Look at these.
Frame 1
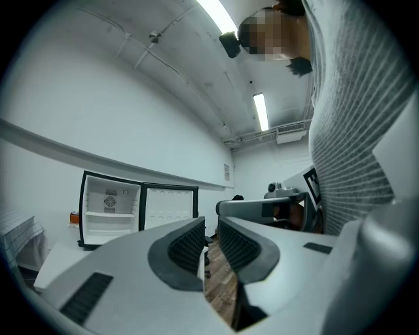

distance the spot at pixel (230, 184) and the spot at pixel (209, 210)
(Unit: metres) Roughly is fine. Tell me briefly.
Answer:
Estimated: 1.5 m.
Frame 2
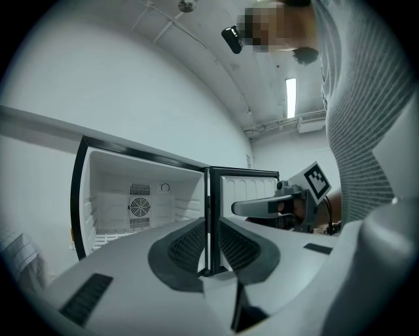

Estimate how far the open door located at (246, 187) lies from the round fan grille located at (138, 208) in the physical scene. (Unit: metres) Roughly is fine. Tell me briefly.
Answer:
Roughly 0.5 m in a straight line.
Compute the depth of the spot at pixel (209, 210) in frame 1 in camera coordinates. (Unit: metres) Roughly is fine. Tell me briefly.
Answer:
2.4 m from the camera.
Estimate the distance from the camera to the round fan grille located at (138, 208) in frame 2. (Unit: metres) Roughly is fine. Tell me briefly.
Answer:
0.4 m or so.
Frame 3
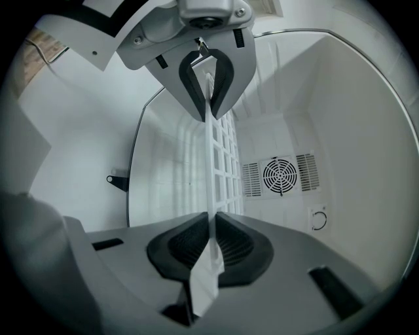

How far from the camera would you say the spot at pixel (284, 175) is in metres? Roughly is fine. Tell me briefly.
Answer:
I'd say 0.2 m.
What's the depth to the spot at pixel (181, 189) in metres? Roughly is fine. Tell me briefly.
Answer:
It's 0.3 m away.
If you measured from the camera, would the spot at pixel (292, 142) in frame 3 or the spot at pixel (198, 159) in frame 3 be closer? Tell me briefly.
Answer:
The spot at pixel (292, 142) in frame 3, I think.
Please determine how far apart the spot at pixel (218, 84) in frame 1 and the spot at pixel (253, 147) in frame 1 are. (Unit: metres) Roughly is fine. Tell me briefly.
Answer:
Roughly 2.9 m in a straight line.
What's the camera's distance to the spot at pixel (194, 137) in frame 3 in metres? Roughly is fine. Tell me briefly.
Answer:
0.3 m or so.
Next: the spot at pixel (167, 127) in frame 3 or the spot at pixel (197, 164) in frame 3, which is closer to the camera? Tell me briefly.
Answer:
It's the spot at pixel (167, 127) in frame 3.
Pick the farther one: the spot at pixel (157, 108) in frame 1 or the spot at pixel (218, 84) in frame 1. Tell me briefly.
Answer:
The spot at pixel (218, 84) in frame 1 lies farther out.
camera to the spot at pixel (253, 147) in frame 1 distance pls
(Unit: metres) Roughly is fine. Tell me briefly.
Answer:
Estimated at 3.9 m.
